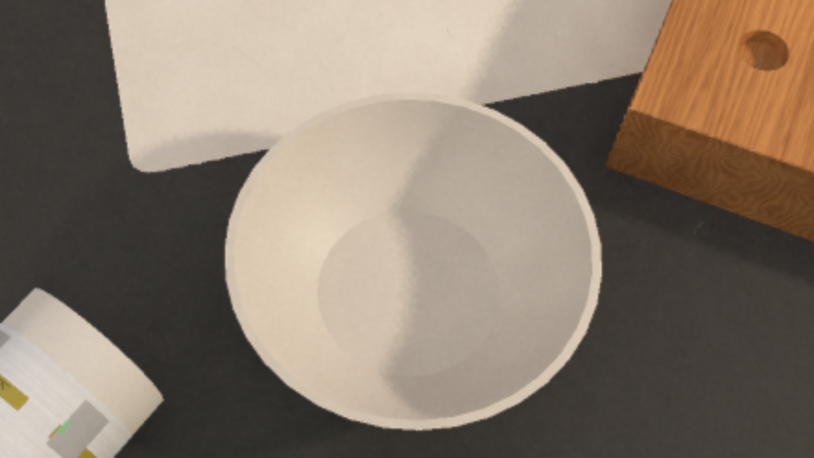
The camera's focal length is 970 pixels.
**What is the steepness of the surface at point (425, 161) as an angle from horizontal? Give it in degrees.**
51 degrees

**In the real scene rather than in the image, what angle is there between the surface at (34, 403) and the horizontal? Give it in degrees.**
20 degrees

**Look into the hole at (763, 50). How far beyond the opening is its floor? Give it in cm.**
0.7 cm

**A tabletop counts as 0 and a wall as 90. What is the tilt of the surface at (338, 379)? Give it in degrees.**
49 degrees

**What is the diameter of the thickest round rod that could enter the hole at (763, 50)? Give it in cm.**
1.8 cm

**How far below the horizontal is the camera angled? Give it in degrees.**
62 degrees

